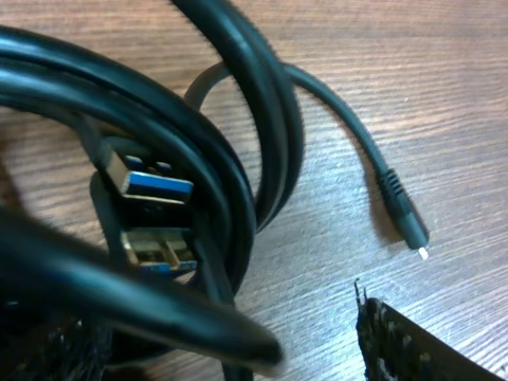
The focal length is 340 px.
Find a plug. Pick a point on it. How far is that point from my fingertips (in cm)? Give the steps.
Where the fingertips would meet: at (237, 313), depth ~ 9.5 cm
Plug: at (399, 204), depth ~ 16.0 cm
Forward = object depth - fingertip depth = 16.0 - 9.5 = 6.5 cm
Right of the fingertips ~ 7.5 cm
Down from the fingertips ~ -2.8 cm
Total distance = sqrt(forward**2 + right**2 + down**2) = sqrt(6.5**2 + 7.5**2 + (-2.8)**2) = 10.3 cm
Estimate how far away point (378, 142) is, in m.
0.167
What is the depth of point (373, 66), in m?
0.166
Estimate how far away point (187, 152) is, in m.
0.083
